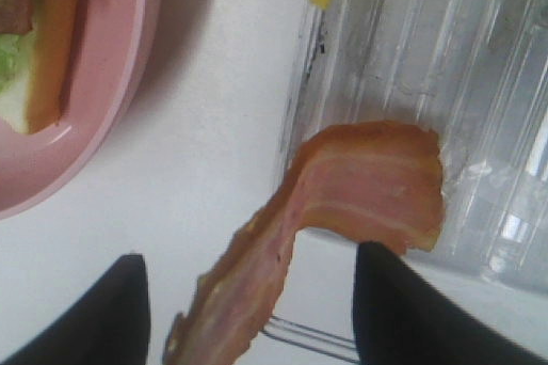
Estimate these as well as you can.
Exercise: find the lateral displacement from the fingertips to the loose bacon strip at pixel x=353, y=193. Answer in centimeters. 3.8 right
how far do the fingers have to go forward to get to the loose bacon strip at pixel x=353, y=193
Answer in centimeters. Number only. 5.8
